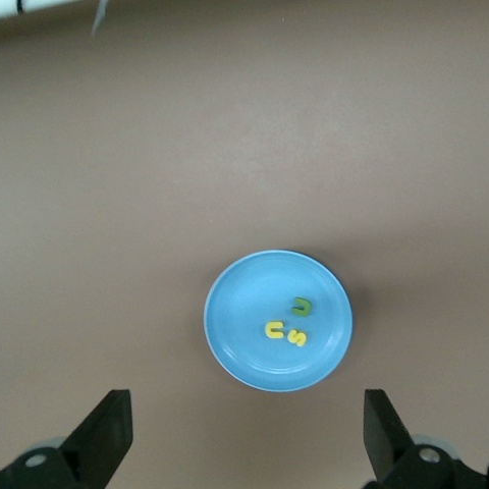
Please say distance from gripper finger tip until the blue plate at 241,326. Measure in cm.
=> 39.0 cm.
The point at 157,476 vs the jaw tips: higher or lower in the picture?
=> Lower.
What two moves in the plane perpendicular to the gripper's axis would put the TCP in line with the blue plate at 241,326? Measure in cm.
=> 3.5 cm left; 7.9 cm down.
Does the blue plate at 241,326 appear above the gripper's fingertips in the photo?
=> Yes.
